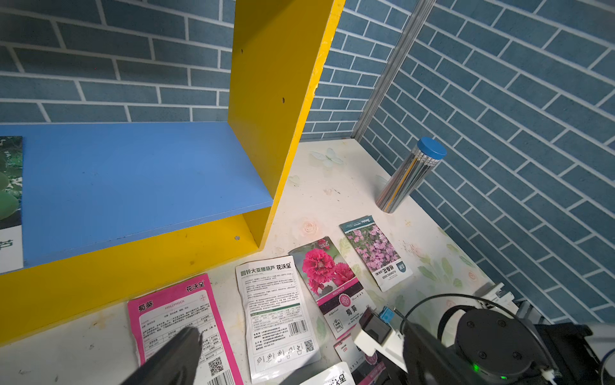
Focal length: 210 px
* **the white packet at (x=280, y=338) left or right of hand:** left
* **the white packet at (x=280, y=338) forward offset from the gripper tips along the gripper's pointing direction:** 0.155 m
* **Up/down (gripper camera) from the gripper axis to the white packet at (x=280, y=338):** down
